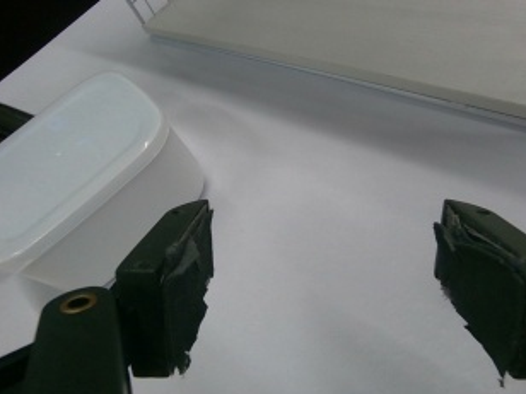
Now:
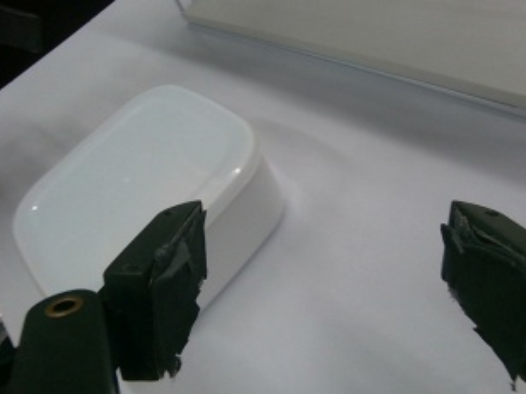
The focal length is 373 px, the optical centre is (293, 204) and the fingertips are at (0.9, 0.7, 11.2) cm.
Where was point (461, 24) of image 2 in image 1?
[402, 26]
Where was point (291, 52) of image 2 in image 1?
[245, 58]
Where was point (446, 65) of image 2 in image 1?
[386, 64]
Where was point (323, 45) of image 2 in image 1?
[273, 50]
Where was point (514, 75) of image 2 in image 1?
[448, 72]
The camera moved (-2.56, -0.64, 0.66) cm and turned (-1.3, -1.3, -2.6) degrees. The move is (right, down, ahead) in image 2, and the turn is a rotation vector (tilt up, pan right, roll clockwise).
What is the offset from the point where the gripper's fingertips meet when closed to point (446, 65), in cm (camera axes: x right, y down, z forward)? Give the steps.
In image 1: (386, 64)
Lens distortion: small
Corrected for the turn = (386, 64) rotated by (1.3, 1.3, 2.6) degrees = (402, 58)
Parallax in x = 402 - 446 = -44 px
Pixels from centre = 402 - 293 = 109 px
Depth = (focal length * move right - pixels from centre * move ahead) / parallax = (373 * (-2.56) - 109 * 0.66) / (-44) = (-954.88 - 71.94) / (-44) = -1026.82 / (-44) = 23.3 cm
Right of the camera = (x - centre x) * depth / focal length = (446 - 293) * 23.3 / 373 = 9.6 cm
Down from the camera = (y - centre y) * depth / focal length = (65 - 204) * 23.3 / 373 = -8.7 cm
Offset = (right, down, depth) - fingertips = (9.6, -8.7, 23.3) - (0.9, 0.7, 11.2) = (8.7, -9.4, 12.1) cm
Would the fingertips close on that exact spot? no
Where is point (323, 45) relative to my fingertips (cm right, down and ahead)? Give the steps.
In image 1: (273, 50)
Lens distortion: small
Corrected for the turn = (273, 50) rotated by (1.3, 1.3, 2.6) degrees = (289, 40)
Parallax in x = 289 - 323 = -34 px
Pixels from centre = 289 - 293 = -4 px
Depth = (focal length * move right - pixels from centre * move ahead) / parallax = (373 * (-2.56) - (-4) * 0.66) / (-34) = (-954.88 - (-2.64)) / (-34) = -952.24 / (-34) = 28.0 cm
Right of the camera = (x - centre x) * depth / focal length = (323 - 293) * 28.0 / 373 = 2.3 cm
Down from the camera = (y - centre y) * depth / focal length = (45 - 204) * 28.0 / 373 = -11.9 cm
Offset = (right, down, depth) - fingertips = (2.3, -11.9, 28.0) - (0.9, 0.7, 11.2) = (1.4, -12.6, 16.8) cm
Would the fingertips close on that exact spot? no
